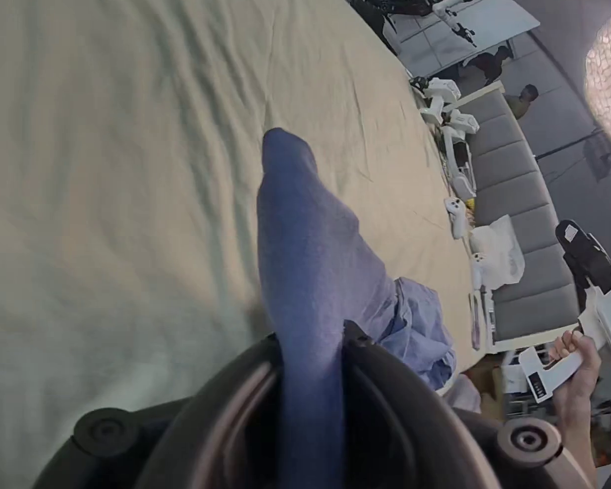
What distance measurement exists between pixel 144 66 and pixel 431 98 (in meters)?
1.08

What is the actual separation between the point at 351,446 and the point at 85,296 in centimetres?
15.2

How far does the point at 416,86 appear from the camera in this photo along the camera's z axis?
94.8 cm

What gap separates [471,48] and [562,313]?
8.835 feet

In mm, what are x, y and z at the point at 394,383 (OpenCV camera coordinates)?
(24, 40, 71)

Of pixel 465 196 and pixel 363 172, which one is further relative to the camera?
pixel 465 196

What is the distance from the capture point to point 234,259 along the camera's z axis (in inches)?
8.36

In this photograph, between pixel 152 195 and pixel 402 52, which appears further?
pixel 402 52

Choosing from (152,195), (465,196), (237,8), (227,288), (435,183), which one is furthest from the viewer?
(465,196)

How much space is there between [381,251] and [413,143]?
0.44 meters

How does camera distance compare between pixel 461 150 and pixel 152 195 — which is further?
pixel 461 150

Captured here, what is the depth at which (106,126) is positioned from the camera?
14.9 cm

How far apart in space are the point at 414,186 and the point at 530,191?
73.0cm

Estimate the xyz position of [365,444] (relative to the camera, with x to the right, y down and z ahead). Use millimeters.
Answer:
(18, 65, 75)

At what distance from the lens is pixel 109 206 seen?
0.487ft

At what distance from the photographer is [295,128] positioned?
0.993 ft

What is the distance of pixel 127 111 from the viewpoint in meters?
0.16

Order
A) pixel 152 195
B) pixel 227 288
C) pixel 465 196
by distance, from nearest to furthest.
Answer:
pixel 152 195
pixel 227 288
pixel 465 196

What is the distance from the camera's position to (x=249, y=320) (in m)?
0.21

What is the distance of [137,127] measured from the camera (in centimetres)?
16.7

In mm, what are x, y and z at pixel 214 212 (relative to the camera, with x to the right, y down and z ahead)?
(-70, -23, 207)

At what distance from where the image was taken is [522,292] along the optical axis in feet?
2.77

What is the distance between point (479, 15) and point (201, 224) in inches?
143.70
